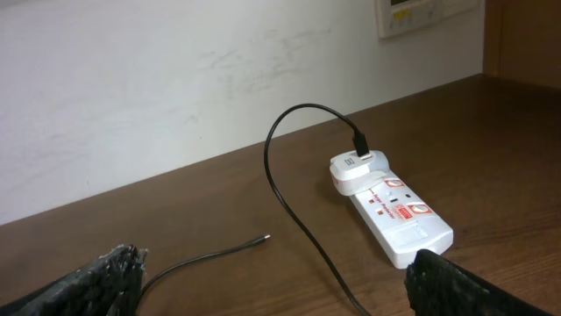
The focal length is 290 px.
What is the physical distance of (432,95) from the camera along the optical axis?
0.618 metres

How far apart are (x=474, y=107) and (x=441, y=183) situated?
0.253 meters

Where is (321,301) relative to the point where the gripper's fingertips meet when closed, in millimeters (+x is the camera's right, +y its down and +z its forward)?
(41, 102, 174)

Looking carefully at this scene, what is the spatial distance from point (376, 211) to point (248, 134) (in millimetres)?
367

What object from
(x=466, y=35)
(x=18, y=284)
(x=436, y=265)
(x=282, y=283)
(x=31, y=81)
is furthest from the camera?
(x=466, y=35)

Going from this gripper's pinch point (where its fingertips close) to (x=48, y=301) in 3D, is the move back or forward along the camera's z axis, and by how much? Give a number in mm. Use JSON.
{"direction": "back", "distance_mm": 35}

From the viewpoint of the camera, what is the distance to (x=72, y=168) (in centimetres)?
59.0

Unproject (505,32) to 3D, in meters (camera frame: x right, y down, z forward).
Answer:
(0.468, -0.256, 0.581)

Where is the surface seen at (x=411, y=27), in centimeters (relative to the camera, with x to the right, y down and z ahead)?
(27.2, -26.4, 57.6)

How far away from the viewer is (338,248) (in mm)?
320

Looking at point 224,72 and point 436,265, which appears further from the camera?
point 224,72

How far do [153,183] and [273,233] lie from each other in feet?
1.129

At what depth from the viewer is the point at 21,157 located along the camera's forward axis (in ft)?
1.851

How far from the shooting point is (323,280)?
0.288 meters

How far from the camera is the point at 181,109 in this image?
1.895 feet

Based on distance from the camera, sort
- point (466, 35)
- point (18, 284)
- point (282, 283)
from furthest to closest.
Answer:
point (466, 35), point (18, 284), point (282, 283)

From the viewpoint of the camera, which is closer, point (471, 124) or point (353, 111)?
point (471, 124)

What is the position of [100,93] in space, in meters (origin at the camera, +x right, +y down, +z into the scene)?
(-0.340, -0.122, 0.540)

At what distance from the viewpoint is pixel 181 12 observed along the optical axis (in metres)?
0.508

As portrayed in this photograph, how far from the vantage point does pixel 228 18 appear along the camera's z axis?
20.64 inches

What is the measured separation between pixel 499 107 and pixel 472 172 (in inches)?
8.48

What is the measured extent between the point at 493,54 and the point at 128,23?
2.452ft

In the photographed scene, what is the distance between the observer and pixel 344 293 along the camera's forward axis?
0.270 meters

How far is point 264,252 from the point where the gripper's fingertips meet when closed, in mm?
262

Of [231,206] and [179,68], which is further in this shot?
[179,68]

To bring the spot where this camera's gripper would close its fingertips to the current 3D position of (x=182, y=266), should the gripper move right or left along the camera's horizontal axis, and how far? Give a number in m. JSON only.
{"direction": "left", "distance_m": 0.121}

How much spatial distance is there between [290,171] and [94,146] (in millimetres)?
410
